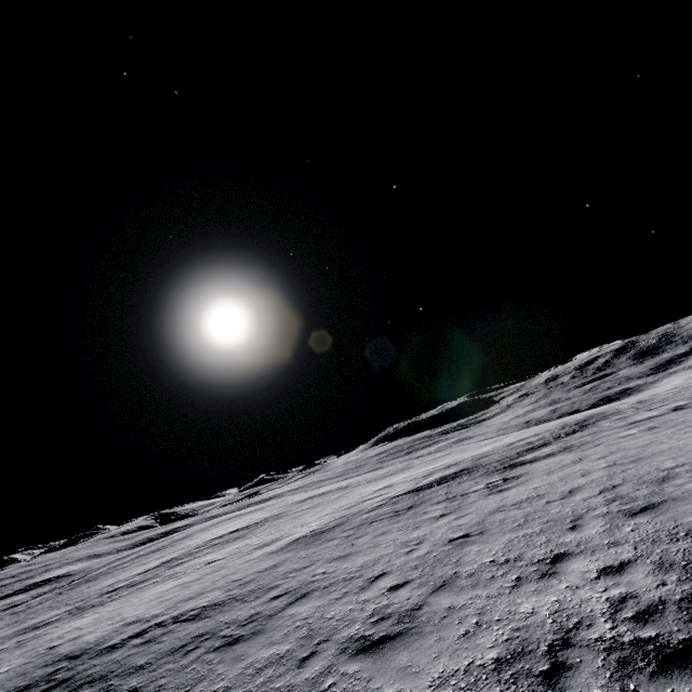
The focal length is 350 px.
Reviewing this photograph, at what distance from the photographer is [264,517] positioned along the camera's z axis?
1356 inches

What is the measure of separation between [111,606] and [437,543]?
60.9 feet

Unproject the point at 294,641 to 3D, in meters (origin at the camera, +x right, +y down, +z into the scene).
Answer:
(-1.01, 5.80, 6.79)

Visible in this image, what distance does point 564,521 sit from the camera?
7672 mm

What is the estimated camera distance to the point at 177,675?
728 centimetres

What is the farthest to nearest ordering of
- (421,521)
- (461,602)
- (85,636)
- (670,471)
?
(85,636), (421,521), (670,471), (461,602)

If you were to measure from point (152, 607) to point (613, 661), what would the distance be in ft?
54.1

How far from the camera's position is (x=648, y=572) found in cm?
499

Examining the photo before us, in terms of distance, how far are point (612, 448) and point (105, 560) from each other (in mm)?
83843

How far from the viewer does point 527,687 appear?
12.7ft

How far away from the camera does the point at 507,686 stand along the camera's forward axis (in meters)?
3.98

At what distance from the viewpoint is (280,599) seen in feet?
30.8

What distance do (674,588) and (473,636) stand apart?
2688 mm

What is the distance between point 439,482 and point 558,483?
880 centimetres

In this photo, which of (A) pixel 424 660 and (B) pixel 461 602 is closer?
(A) pixel 424 660

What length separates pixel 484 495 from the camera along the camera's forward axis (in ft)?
40.5

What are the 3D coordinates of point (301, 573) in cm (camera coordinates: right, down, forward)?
(-143, 726, 1104)

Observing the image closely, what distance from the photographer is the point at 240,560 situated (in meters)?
17.2

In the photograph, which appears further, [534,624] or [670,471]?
[670,471]

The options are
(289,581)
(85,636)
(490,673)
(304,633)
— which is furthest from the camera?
(85,636)

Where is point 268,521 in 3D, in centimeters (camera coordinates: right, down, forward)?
(-658, 1496, 2947)

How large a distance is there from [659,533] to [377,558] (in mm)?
6530
